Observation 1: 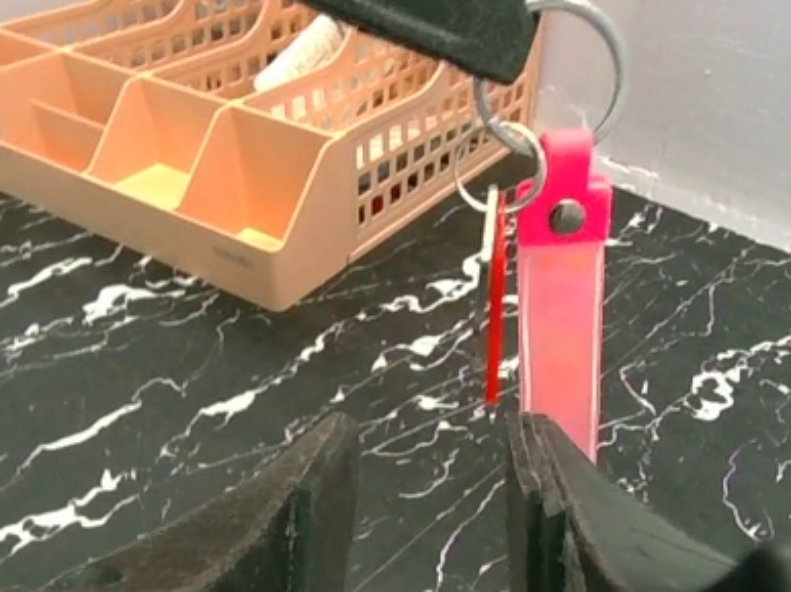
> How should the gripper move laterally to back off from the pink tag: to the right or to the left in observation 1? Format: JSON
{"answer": "left"}
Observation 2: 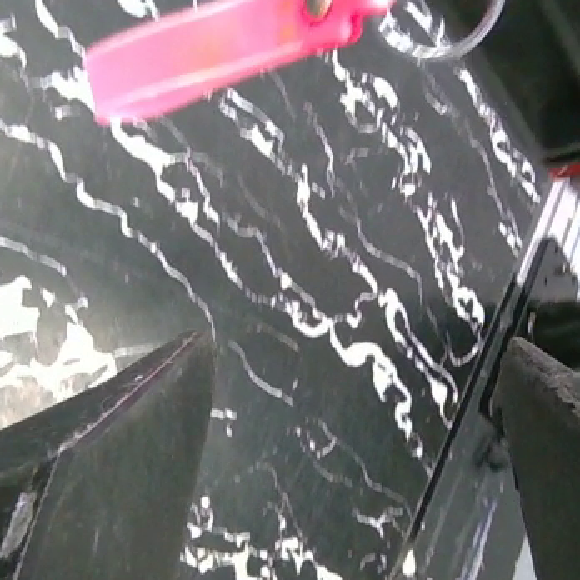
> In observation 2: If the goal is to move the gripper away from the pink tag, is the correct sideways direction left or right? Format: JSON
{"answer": "right"}
